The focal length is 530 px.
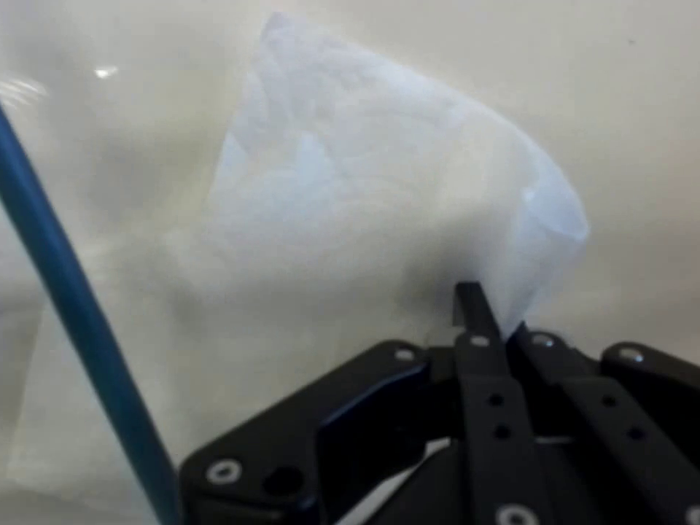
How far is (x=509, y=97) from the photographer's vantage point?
152mm

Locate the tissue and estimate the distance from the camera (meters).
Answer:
[362, 175], 0.153 meters

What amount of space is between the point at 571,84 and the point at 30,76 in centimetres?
14.4

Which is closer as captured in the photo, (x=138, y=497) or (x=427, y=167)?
(x=427, y=167)

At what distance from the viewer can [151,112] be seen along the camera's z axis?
14.5 centimetres

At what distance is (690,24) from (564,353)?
10.4 centimetres

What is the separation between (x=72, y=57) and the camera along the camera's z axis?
13.7 centimetres

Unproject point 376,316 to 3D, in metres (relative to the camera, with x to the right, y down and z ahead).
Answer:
(0.009, 0.017, 0.171)

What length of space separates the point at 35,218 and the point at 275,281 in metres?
0.07

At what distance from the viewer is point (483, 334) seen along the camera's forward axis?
129 millimetres

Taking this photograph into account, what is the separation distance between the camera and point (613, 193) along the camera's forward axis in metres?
0.17

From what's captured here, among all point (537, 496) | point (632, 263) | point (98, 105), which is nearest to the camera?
point (537, 496)

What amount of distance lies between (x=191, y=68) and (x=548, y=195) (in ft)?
0.34

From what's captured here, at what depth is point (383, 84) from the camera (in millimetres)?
144

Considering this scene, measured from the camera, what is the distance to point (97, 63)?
0.14 metres

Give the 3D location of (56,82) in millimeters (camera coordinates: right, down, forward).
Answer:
(-74, -45, 139)

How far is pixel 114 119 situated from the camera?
0.14 m

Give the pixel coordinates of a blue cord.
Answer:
(56, 247)

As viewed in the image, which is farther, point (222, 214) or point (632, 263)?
point (632, 263)
